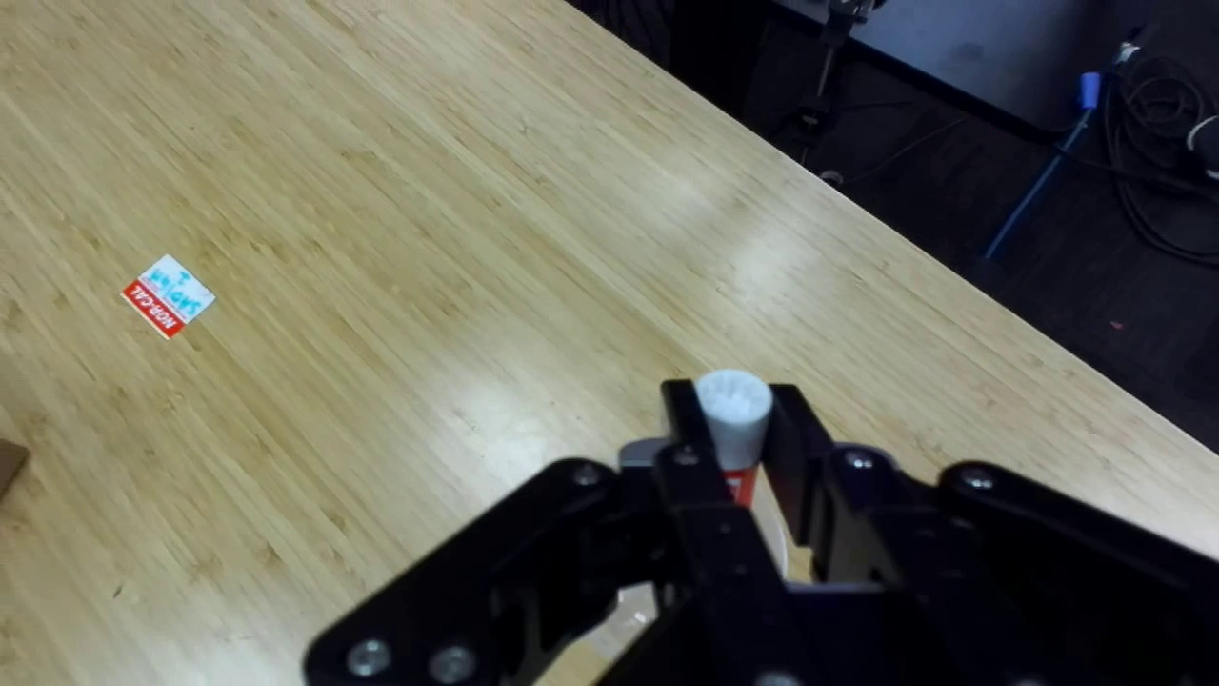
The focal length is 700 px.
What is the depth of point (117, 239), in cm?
45.0
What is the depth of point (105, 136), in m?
0.48
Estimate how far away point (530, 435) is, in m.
0.40
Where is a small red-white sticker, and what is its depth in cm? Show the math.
Pixel: (167, 293)
Endpoints: (145, 318), (190, 273)
Span in the image = √((190 − 145)² + (318 − 273)²) = 64 px
Physical span ≈ 3.8 cm
Distance from the camera = focal length × physical span / span in the image = 700 × 3.8 / 64 = 41.6 cm
